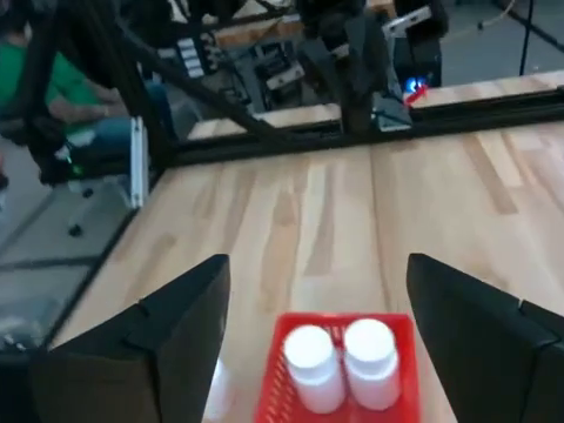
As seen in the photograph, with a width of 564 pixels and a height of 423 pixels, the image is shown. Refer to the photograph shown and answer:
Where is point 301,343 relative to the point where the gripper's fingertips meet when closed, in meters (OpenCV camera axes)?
(0.002, 0.083, 0.182)

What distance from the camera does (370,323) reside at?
28.9 cm

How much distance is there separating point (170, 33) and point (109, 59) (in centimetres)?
128.1

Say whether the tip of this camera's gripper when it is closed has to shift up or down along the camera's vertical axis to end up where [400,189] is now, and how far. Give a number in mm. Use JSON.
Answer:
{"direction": "up", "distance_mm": 48}

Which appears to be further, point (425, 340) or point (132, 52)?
point (132, 52)

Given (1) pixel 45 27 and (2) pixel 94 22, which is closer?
(2) pixel 94 22

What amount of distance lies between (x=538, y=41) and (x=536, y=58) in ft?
1.17

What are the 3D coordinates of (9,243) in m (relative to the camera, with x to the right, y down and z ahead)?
(-1.579, 0.188, 2.246)

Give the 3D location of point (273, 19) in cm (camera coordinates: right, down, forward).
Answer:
(-3.5, -78.2, 154.5)

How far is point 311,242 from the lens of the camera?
1.582 ft

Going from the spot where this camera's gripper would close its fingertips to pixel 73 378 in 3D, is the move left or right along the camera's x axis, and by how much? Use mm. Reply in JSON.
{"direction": "left", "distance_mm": 35}

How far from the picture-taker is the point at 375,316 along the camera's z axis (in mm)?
312

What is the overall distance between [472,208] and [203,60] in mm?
1551

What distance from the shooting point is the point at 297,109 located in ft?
2.57

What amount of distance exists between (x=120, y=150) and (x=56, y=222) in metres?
1.87

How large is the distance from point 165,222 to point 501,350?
564 millimetres

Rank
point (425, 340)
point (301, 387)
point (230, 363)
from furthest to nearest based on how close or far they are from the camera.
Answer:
point (230, 363)
point (301, 387)
point (425, 340)

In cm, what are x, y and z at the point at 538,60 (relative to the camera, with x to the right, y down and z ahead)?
(186.7, -109.7, 269.5)

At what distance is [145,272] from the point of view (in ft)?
1.66

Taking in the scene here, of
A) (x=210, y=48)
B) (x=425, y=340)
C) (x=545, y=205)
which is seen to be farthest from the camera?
(x=210, y=48)

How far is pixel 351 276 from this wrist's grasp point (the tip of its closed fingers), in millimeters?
327

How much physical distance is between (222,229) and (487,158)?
0.39m

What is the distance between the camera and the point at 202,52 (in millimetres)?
1706

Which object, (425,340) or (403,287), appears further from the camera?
(403,287)

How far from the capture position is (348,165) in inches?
23.75

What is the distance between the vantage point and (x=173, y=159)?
0.72 meters

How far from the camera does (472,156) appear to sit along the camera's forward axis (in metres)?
0.55
